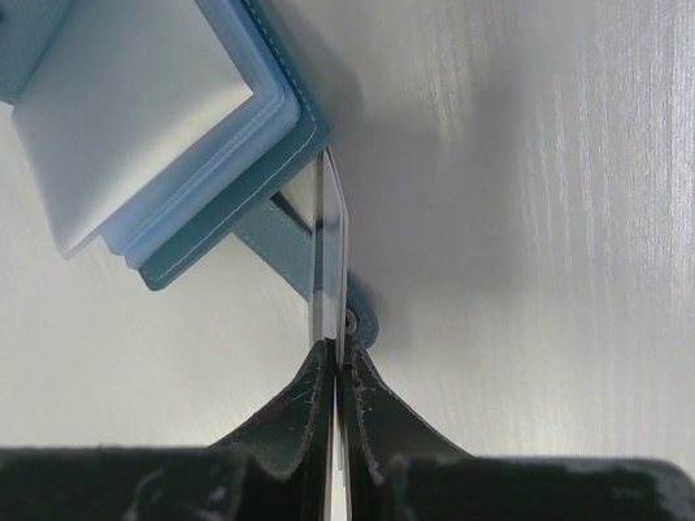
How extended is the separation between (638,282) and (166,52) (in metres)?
0.142

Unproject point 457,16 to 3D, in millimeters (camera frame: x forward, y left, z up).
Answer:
(122, -26, 58)

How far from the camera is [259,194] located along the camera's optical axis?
0.149m

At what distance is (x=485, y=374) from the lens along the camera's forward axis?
6.43 inches

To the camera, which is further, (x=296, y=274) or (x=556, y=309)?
(x=296, y=274)

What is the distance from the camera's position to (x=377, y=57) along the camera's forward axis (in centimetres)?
13.3

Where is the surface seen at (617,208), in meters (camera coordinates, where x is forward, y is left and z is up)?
(0.127, -0.068, 0.013)

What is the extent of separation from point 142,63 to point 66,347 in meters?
0.164

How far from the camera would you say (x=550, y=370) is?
0.505 ft

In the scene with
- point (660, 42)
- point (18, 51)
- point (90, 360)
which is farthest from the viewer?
point (90, 360)

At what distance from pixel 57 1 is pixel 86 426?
218mm

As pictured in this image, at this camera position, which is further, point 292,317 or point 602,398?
point 292,317

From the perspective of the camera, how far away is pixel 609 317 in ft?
0.457

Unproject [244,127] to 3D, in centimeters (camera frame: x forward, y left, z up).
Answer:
(13.7, 2.7, 3.5)

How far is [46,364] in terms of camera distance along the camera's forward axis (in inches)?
10.42

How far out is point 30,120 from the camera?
172mm

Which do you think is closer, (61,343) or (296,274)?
(296,274)

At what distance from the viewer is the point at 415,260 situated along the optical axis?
15.5 cm

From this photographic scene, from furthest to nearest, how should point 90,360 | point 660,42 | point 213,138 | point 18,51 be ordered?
1. point 90,360
2. point 18,51
3. point 213,138
4. point 660,42

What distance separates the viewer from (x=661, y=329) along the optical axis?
5.33 inches

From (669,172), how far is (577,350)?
0.056m

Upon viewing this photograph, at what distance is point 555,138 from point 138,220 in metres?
0.126

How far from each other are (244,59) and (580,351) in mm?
124
